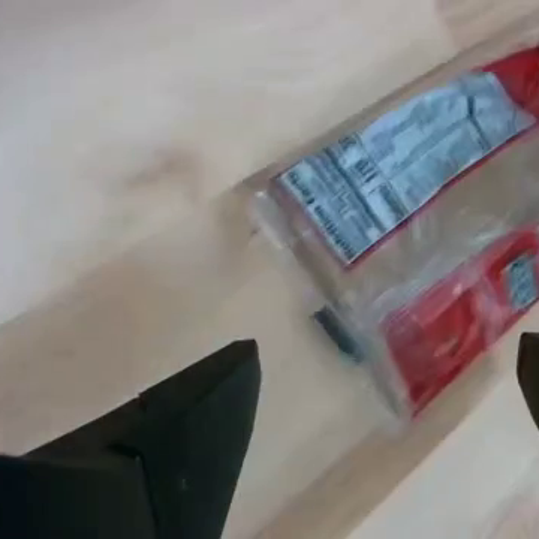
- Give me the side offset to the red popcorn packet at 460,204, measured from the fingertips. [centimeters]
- Around 3.6 centimeters right.
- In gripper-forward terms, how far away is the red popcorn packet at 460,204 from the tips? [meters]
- Around 0.094 meters to go.
